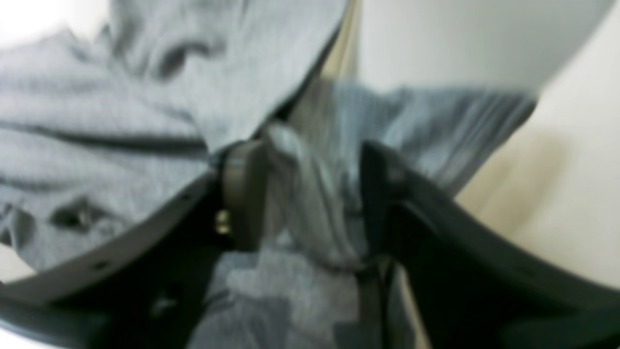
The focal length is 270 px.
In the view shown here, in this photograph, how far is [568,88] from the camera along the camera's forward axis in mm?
135

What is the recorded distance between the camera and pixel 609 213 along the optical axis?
130 millimetres

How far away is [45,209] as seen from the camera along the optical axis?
0.190 metres

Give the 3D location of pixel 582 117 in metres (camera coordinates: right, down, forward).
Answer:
(0.139, -0.029, 0.134)

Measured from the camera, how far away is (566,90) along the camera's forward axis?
13.5 cm

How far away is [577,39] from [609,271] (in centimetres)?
11.9

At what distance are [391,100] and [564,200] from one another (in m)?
0.103

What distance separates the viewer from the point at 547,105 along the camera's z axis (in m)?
0.138

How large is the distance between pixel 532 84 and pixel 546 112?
1.7 cm

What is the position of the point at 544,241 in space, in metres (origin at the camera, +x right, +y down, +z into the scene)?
(0.122, 0.035, 0.137)

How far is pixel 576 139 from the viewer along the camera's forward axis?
0.134m

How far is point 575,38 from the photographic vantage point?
0.134 meters

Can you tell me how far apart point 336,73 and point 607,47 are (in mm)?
137

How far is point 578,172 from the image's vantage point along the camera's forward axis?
0.134 m

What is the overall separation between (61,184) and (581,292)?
0.874ft

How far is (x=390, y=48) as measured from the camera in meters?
0.158

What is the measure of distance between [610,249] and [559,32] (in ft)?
0.374

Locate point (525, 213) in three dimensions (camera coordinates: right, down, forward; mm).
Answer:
(114, 20, 140)
